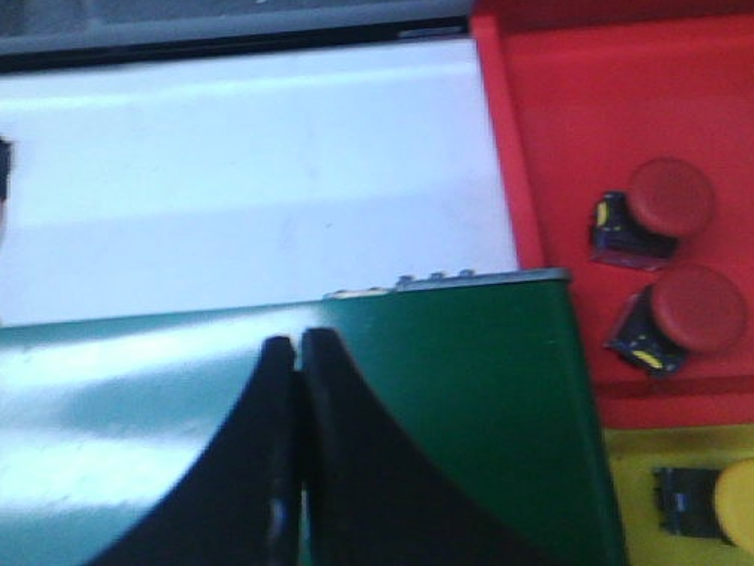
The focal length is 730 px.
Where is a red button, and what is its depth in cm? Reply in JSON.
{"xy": [698, 308], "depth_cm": 31.3}
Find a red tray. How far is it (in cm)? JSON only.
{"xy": [612, 76], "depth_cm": 43.8}
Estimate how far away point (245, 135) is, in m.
0.442
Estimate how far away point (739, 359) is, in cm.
37.6
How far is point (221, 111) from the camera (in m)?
0.449
